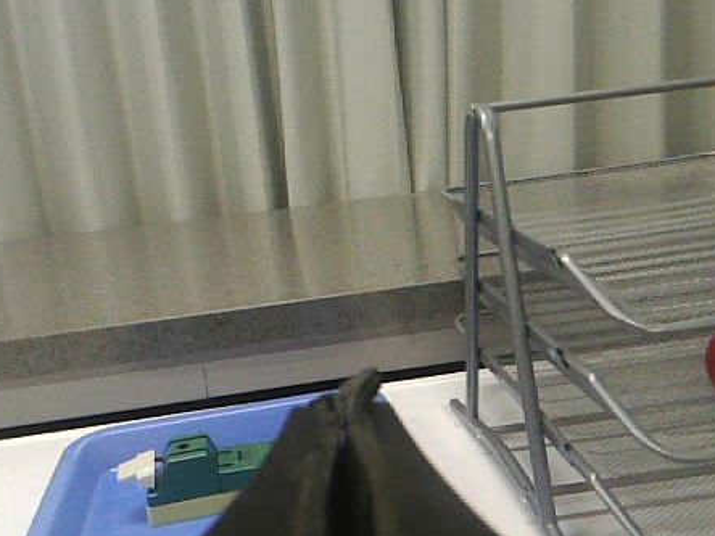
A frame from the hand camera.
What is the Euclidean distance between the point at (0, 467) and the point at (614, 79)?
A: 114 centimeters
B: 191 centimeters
A
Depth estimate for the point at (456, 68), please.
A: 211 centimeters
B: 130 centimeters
B
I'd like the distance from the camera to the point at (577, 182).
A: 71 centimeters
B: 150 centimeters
A
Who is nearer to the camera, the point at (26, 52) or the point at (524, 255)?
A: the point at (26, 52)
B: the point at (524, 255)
B
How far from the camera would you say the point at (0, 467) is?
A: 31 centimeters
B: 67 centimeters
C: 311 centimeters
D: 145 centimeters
B
